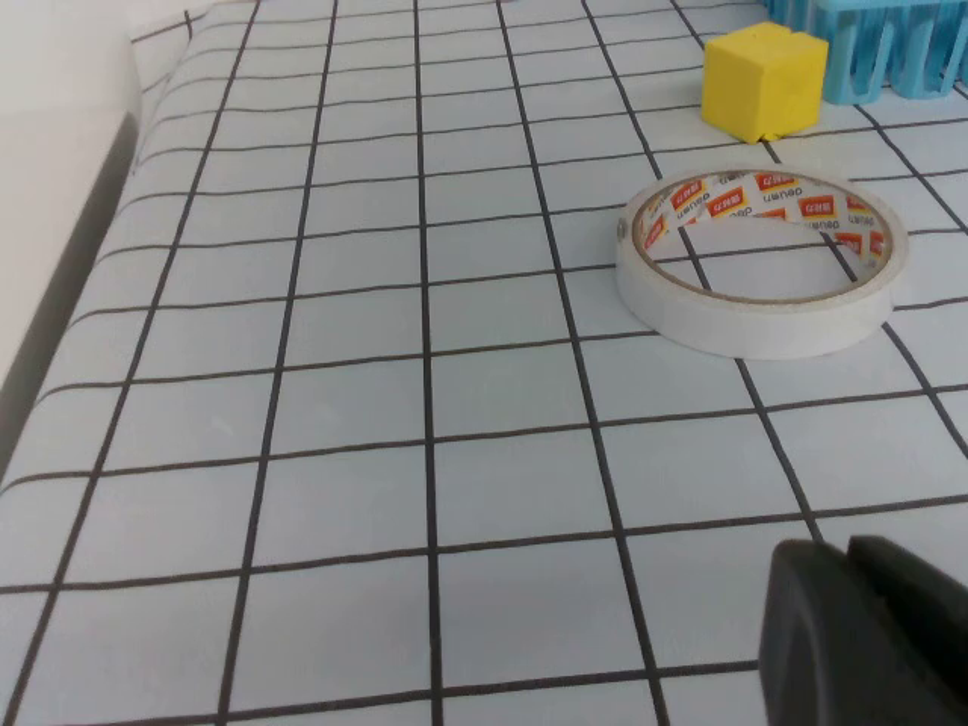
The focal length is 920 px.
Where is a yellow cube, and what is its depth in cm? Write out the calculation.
Location: (764, 79)
Edge pixels: (704, 77), (821, 88)
Size in pixels = √((821 - 704)² + (88 - 77)²) = 118 px
Physical size ≈ 4.8 cm
Depth = focal length · physical size / size in pixels = 920 · 4.8 / 118 = 37.4 cm
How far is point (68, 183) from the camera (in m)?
0.572
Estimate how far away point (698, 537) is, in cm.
23.4
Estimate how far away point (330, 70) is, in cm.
49.7
